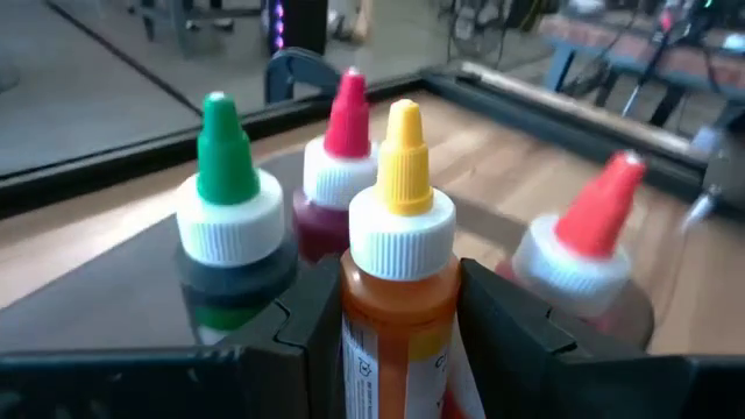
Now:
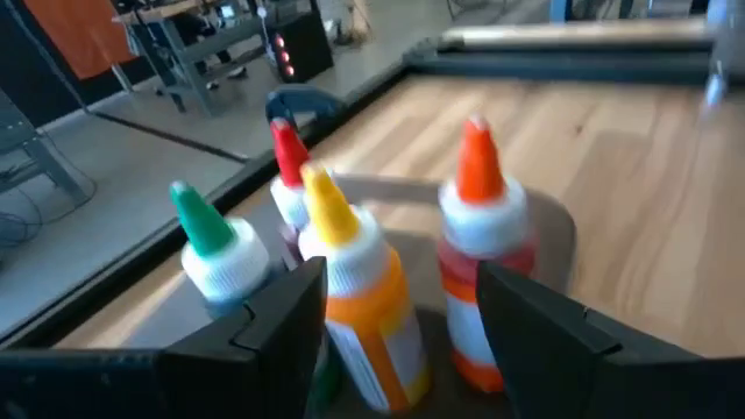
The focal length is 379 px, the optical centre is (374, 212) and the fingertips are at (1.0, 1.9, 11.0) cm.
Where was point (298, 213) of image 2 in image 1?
[326, 186]
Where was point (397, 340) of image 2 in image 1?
[422, 374]
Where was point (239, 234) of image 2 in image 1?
[262, 188]
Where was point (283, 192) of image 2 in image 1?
[318, 156]
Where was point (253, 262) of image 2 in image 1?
[270, 232]
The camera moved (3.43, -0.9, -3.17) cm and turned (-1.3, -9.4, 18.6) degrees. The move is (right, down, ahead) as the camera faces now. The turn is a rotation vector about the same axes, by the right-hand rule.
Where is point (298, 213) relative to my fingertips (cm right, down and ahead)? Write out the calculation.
Same point in image 1: (326, 186)
Lens distortion: small
Corrected for the turn = (326, 186) rotated by (1.3, 9.4, -18.6) degrees = (380, 184)
Parallax in x = 380 - 298 = 82 px
Pixels from centre = 380 - 374 = 6 px
Depth = (focal length * move right - pixels from centre * move ahead) / parallax = (379 * 3.43 - 6 * (-3.17)) / 82 = (1299.97 - (-19.02)) / 82 = 1318.99 / 82 = 16.1 cm
Right of the camera = (x - centre x) * depth / focal length = (298 - 374) * 16.1 / 379 = -3.2 cm
Down from the camera = (y - centre y) * depth / focal length = (213 - 212) * 16.1 / 379 = 0.0 cm
From the fingertips = (right, down, depth) - fingertips = (-3.2, 0.0, 16.1) - (1.0, 1.9, 11.0) = (-4.2, -1.9, 5.1) cm
Between the fingers? no
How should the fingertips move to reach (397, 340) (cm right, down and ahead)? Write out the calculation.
Same point in image 1: (422, 374)
Lens distortion: small
Corrected for the turn = (422, 374) rotated by (1.3, 9.4, -18.6) degrees = (536, 336)
Parallax in x = 536 - 397 = 139 px
Pixels from centre = 536 - 374 = 162 px
Depth = (focal length * move right - pixels from centre * move ahead) / parallax = (379 * 3.43 - 162 * (-3.17)) / 139 = (1299.97 - (-513.54)) / 139 = 1813.51 / 139 = 13.0 cm
Right of the camera = (x - centre x) * depth / focal length = (397 - 374) * 13.0 / 379 = 0.8 cm
Down from the camera = (y - centre y) * depth / focal length = (340 - 212) * 13.0 / 379 = 4.4 cm
From the fingertips = (right, down, depth) - fingertips = (0.8, 4.4, 13.0) - (1.0, 1.9, 11.0) = (-0.2, 2.5, 2.0) cm
Between the fingers? no
